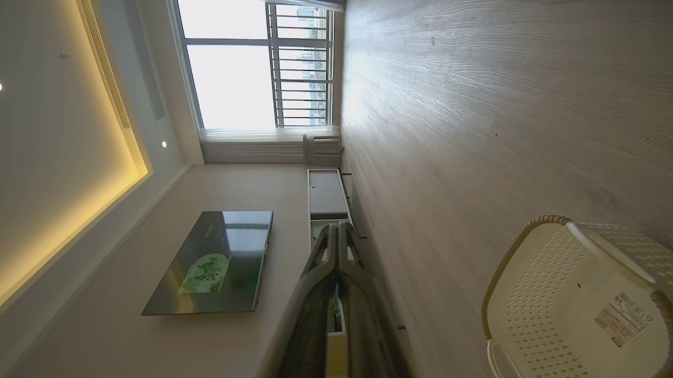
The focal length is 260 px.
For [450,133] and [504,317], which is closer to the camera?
[504,317]

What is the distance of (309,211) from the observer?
85.21 inches

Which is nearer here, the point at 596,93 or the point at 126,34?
the point at 596,93

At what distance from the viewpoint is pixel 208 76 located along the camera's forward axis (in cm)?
403.9

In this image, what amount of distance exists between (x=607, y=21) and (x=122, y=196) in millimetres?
3677

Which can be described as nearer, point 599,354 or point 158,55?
point 599,354

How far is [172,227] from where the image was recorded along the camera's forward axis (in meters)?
2.81

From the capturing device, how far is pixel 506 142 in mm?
647

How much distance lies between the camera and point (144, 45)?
337.3cm

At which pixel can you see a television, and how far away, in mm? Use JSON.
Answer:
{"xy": [215, 262], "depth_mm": 2224}

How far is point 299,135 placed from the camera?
3.95m

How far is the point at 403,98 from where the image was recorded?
1346 millimetres

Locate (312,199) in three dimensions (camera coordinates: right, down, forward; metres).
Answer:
(-0.203, 0.100, 2.340)

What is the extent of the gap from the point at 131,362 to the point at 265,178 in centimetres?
245.5

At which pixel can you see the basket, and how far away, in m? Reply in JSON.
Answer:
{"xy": [525, 294], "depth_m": 0.450}

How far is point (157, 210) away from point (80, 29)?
2.04m

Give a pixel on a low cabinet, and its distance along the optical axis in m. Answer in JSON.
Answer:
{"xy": [326, 191], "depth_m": 2.477}

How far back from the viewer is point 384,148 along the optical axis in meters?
1.70

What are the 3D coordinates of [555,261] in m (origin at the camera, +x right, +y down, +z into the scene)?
(0.355, 0.119, 0.410)

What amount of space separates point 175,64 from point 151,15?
0.63 meters
